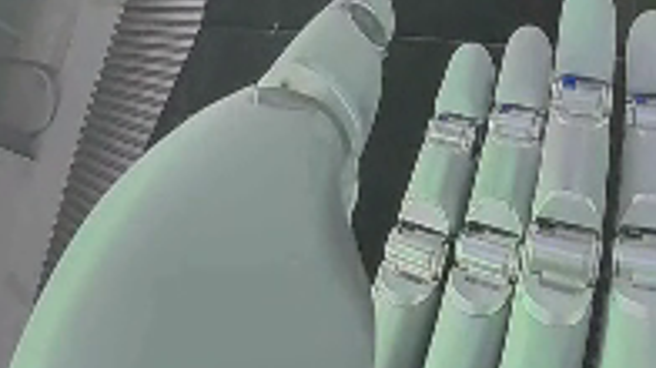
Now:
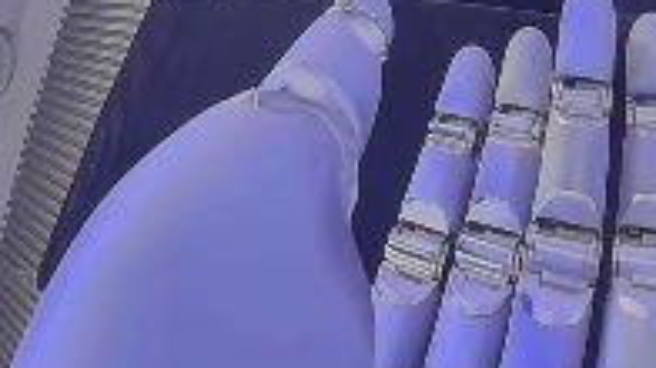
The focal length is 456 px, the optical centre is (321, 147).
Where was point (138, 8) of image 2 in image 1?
[181, 48]
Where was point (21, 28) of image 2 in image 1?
[65, 65]
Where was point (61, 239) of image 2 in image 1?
hidden
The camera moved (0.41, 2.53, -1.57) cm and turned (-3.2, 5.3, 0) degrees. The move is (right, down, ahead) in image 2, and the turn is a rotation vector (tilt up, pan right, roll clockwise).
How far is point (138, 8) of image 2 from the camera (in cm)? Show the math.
In image 1: (181, 48)
Lens distortion: too large to triangulate
Depth: about 117.2 cm
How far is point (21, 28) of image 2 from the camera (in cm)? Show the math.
In image 1: (65, 65)
Lens distortion: too large to triangulate
Depth: about 146.4 cm
